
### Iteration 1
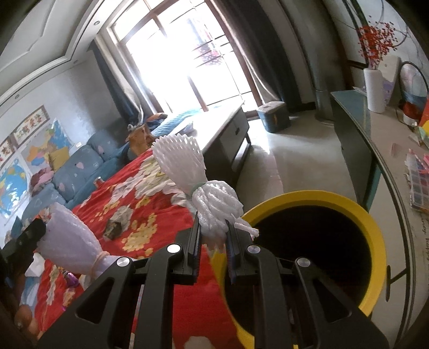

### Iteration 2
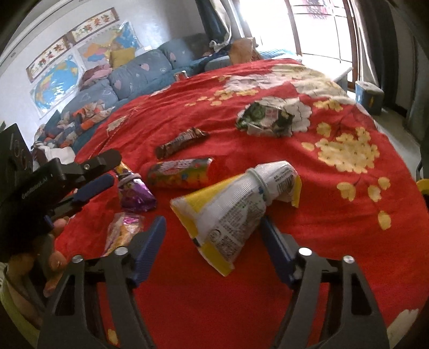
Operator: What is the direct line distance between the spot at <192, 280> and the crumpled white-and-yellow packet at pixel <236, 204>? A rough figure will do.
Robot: About 7 cm.
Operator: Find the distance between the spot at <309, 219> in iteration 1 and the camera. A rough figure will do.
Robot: About 26 cm.
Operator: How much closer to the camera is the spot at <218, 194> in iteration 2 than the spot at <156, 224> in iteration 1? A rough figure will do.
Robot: 15 cm.
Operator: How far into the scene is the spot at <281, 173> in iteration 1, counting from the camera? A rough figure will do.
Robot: About 107 cm.
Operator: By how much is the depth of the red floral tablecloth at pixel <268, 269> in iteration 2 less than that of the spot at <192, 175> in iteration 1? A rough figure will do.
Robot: 5 cm.
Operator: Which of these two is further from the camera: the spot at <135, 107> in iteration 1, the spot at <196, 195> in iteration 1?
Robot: The spot at <135, 107> in iteration 1.
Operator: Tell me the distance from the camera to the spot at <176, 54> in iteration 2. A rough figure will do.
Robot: About 205 cm.
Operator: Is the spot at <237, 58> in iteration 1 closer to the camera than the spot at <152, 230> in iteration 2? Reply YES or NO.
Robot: NO.
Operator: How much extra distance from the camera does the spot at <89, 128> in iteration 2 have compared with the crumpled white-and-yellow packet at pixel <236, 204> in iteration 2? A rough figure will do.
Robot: About 126 cm.
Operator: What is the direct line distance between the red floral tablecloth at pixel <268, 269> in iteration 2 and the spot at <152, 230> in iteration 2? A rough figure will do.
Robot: About 8 cm.
